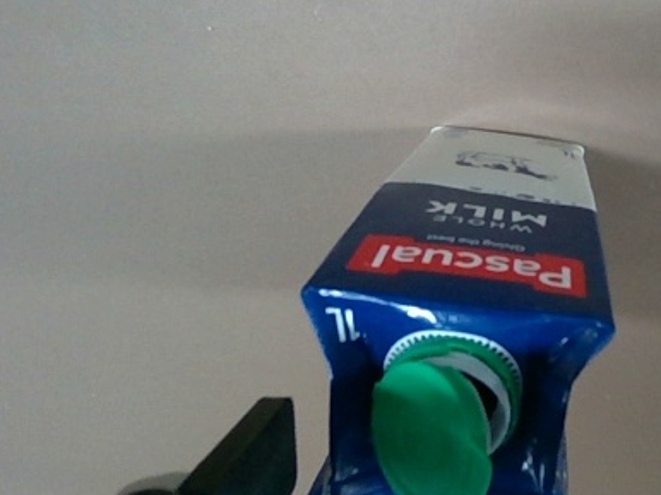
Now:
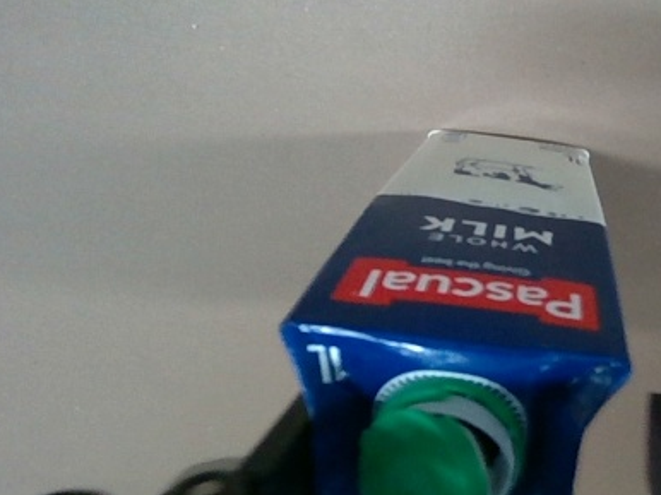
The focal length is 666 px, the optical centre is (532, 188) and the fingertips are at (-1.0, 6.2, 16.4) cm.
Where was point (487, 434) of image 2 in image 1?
[486, 386]
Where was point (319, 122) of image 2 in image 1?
[327, 119]
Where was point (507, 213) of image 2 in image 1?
[505, 199]
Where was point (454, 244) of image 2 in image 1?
[456, 224]
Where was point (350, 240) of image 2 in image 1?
[361, 219]
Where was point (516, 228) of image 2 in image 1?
[513, 212]
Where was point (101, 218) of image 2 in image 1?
[119, 211]
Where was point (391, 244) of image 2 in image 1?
[398, 223]
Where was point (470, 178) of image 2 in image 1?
[470, 169]
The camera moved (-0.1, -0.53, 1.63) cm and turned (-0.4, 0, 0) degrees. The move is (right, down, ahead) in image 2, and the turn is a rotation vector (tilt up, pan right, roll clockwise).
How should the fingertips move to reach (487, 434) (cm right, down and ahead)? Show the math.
In image 1: (486, 386)
Lens distortion: small
Corrected for the turn = (486, 386) rotated by (0.4, 0, 0) degrees = (486, 381)
Parallax in y = 381 − 434 = -53 px
Pixels from centre = 381 − 188 = 193 px
Depth = (focal length × move down − pixels from centre × move ahead) / parallax = (666 × (-0.53) − 193 × 1.63) / (-53) = (-352.98 − 314.59) / (-53) = -667.57 / (-53) = 12.6 cm
Right of the camera = (x − centre x) × depth / focal length = (487 − 532) × 12.6 / 666 = -0.9 cm
Down from the camera = (y − centre y) × depth / focal length = (434 − 188) × 12.6 / 666 = 4.7 cm
Offset = (right, down, depth) − fingertips = (-0.9, 4.7, 12.6) − (-1.0, 6.2, 16.4) = (0.1, -1.5, -3.8) cm
Between the fingers? no
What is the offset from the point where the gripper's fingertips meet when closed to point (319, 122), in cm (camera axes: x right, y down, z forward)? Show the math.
In image 1: (327, 119)
Lens distortion: small
Corrected for the turn = (327, 119) rotated by (0.4, 0, 0) degrees = (327, 114)
Parallax in x = 327 − 319 = 8 px, too small to triangulate
Estimated depth ≈ 31.2 cm
Right of the camera = (x − centre x) × depth / focal length = (319 − 532) × 31.2 / 666 = -10.0 cm
Down from the camera = (y − centre y) × depth / focal length = (122 − 188) × 31.2 / 666 = -3.1 cm
Offset = (right, down, depth) − fingertips = (-10.0, -3.1, 31.2) − (-1.0, 6.2, 16.4) = (-9.0, -9.3, 14.8) cm
Between the fingers? no
